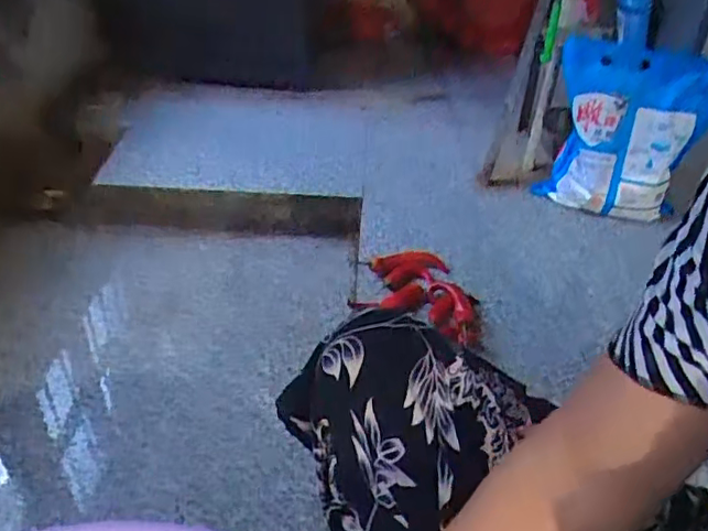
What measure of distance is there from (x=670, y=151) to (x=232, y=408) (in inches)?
38.49

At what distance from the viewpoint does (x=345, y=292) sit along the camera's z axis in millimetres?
1295

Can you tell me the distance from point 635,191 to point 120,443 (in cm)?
107.4

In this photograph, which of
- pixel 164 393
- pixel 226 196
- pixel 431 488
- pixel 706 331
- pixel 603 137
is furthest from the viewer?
pixel 226 196

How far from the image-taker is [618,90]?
1301 millimetres

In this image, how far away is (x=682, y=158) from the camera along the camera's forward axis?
4.227ft

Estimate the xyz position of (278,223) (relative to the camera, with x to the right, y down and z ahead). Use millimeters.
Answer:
(-169, -94, 1437)

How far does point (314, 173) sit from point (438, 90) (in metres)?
0.729

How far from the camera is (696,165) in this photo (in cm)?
130.2

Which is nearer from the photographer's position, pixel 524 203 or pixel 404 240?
pixel 404 240

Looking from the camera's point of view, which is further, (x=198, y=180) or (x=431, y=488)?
(x=198, y=180)

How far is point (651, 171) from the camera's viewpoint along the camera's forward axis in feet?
4.240

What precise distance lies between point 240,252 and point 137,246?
0.227 meters

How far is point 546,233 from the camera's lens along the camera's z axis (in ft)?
4.275

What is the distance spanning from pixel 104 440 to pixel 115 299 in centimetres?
37.5

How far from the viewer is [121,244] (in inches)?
55.52

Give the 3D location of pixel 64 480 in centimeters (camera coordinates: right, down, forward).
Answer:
(-39.8, 29.6, 89.0)

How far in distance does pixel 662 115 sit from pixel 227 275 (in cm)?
93.1

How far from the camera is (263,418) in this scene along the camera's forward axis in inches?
40.33

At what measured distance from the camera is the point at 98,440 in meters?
0.952

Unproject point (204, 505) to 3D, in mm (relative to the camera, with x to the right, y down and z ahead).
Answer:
(-205, 328, 882)

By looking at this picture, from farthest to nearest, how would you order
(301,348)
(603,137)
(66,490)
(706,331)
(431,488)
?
(603,137), (301,348), (66,490), (431,488), (706,331)
